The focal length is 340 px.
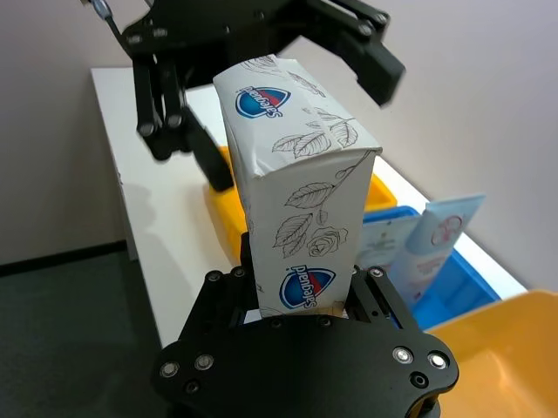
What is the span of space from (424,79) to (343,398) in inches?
23.04

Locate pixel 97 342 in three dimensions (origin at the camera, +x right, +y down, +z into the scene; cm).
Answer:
(-52.1, 38.5, 96.5)

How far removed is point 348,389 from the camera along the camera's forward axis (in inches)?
3.85

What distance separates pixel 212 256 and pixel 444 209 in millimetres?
294

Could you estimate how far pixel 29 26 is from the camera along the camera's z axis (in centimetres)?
69.4

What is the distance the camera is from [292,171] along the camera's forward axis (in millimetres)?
88

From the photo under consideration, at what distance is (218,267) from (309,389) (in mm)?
366

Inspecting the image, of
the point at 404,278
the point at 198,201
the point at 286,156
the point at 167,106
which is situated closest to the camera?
the point at 286,156

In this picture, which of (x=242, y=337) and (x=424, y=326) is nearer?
(x=242, y=337)

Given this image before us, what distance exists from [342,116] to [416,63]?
55.8 centimetres

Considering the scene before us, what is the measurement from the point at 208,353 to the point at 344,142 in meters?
0.079

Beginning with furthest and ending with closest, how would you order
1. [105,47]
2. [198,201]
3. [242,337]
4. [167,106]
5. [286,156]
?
[105,47] → [198,201] → [167,106] → [242,337] → [286,156]

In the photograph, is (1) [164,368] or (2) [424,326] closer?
(1) [164,368]

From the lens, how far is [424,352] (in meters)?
0.107

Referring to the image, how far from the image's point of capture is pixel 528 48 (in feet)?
1.369

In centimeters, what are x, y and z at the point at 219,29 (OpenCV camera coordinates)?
(-2.6, -7.5, 14.2)

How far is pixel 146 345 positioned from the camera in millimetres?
974

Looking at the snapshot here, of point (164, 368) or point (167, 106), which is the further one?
point (167, 106)

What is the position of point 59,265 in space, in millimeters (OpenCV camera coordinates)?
(-735, 192, 1130)

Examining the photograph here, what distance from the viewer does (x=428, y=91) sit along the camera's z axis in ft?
1.860

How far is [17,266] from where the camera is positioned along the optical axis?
1080 millimetres

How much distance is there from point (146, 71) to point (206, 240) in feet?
1.172

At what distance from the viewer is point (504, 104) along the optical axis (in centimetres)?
46.4
